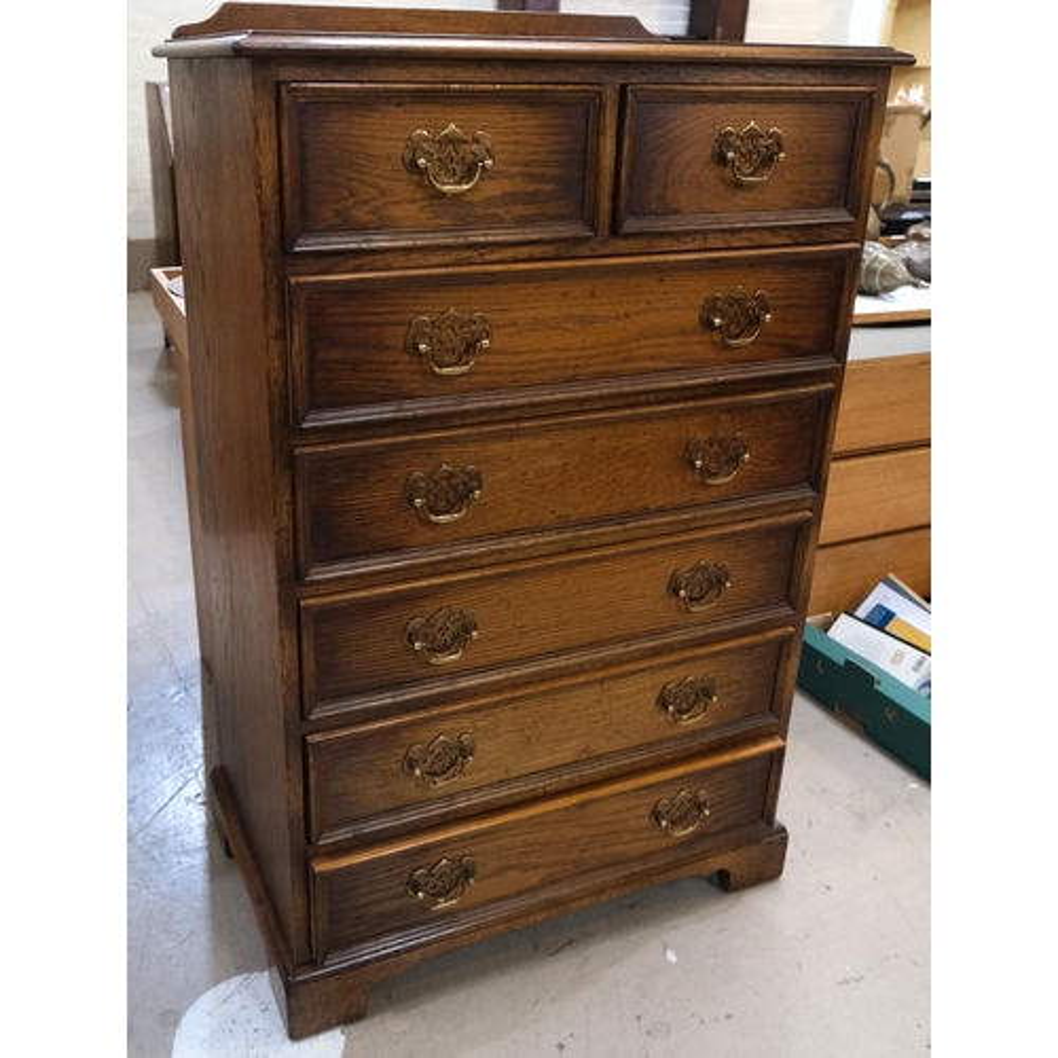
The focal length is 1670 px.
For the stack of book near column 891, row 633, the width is 0.21 meters.
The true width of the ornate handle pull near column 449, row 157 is 0.10 meters.
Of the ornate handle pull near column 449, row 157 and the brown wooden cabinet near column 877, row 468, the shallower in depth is the ornate handle pull.
